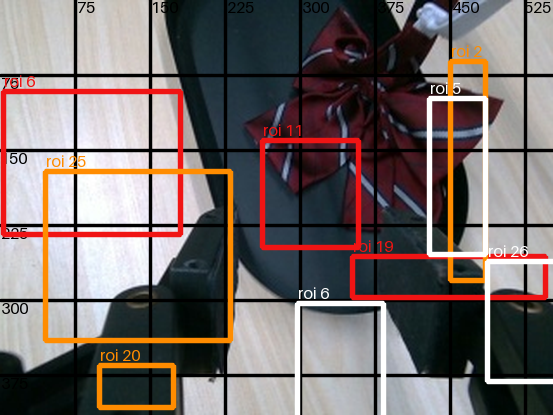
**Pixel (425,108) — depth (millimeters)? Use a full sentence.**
Pixel (425,108) lies at roughly 208 mm from the camera.

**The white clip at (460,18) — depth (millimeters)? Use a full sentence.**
The white clip at (460,18) has a depth from the camera of 153 mm.

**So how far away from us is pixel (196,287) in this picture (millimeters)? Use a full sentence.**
The distance from the camera to pixel (196,287) is 72 mm.

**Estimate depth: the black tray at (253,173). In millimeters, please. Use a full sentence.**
The z-distance from the camera to the black tray at (253,173) is 259 mm.

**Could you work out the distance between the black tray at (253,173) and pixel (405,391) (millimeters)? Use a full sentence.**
The vector from the black tray at (253,173) to pixel (405,391) has a length of 168 mm.

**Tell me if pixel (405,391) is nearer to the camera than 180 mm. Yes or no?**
no

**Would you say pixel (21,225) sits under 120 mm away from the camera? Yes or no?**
no

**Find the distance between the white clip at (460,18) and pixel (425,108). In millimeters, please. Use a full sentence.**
Between the white clip at (460,18) and pixel (425,108), the distance is 60 mm.

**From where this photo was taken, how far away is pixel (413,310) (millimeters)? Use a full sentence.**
Along the camera's viewing axis, pixel (413,310) is 81 mm out.

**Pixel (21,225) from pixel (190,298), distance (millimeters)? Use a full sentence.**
The real-world distance between pixel (21,225) and pixel (190,298) is approximately 230 mm.

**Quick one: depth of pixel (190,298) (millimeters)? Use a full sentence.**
From the lens, pixel (190,298) is about 73 mm away.

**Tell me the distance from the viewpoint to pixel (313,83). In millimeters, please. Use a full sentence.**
The estimated depth of pixel (313,83) from the camera is 259 mm.

